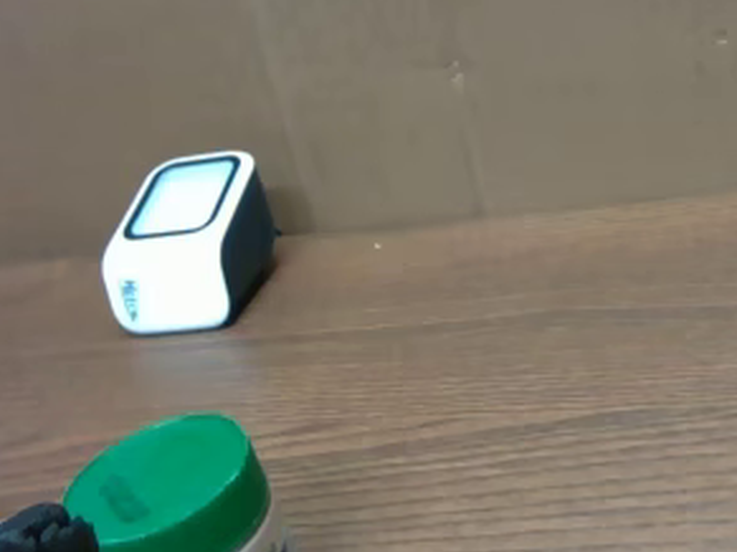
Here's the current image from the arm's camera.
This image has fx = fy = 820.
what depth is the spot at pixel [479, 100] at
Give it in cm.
approximately 60.5 centimetres
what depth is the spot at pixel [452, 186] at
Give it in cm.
approximately 64.7 centimetres
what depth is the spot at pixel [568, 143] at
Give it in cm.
approximately 59.7 centimetres
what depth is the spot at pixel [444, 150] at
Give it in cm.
approximately 63.4 centimetres
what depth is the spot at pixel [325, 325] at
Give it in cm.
approximately 55.7 centimetres
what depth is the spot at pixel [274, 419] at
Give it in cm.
approximately 47.4 centimetres
